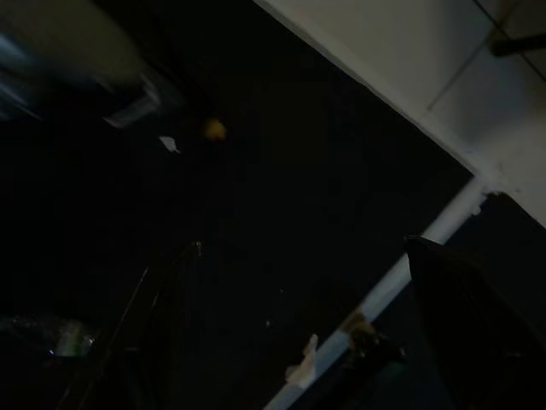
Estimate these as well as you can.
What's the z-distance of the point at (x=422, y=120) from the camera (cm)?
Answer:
68.9 centimetres
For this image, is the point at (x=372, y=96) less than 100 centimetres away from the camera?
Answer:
Yep
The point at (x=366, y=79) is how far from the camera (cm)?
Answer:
66.3 centimetres
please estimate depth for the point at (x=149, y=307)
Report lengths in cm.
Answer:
7.4 centimetres
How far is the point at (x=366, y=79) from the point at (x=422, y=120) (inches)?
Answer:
5.6 inches
